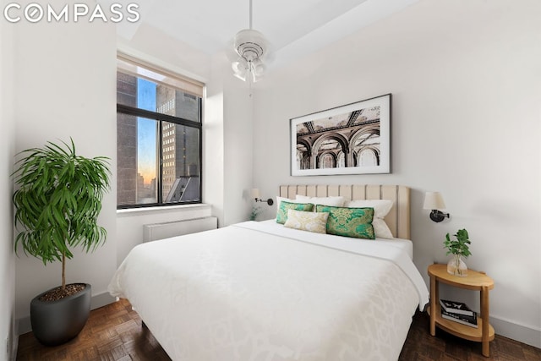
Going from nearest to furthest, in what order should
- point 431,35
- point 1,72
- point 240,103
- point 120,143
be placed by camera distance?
point 1,72
point 431,35
point 120,143
point 240,103

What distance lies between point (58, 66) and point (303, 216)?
2.69 m

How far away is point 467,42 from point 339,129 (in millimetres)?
1338

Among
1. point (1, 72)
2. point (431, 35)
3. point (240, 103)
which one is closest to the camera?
point (1, 72)

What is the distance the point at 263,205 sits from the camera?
3727 mm

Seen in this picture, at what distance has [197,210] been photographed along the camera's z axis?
340cm

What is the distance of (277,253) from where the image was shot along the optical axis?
1.68m

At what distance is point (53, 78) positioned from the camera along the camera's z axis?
2.00 m

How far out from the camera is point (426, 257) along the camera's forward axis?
2160 mm

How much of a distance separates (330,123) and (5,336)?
10.6 ft

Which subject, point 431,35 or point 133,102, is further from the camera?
point 133,102

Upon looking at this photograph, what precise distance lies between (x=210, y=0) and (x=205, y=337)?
300cm

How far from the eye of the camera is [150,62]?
9.77 feet

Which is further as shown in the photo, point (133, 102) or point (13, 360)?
point (133, 102)

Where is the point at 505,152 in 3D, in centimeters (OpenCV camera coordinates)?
(189, -22, 181)

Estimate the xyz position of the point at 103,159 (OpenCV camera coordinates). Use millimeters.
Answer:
(-1654, -209, 2230)

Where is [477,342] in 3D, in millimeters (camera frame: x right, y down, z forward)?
(1575, 1236, 1715)

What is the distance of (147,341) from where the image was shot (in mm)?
1727

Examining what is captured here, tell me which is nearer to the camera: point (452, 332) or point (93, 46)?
point (452, 332)

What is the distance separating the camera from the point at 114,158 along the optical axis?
7.61 ft

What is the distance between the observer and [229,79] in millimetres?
3518

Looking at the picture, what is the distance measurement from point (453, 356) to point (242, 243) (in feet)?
5.62

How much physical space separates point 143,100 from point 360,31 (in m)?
2.94
